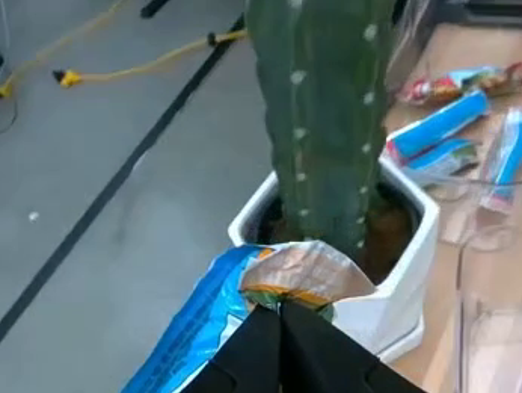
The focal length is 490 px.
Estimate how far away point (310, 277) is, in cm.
11.5
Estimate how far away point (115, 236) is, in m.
1.857
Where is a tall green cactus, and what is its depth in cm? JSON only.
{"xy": [320, 86], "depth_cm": 22.4}
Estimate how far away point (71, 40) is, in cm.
300.4
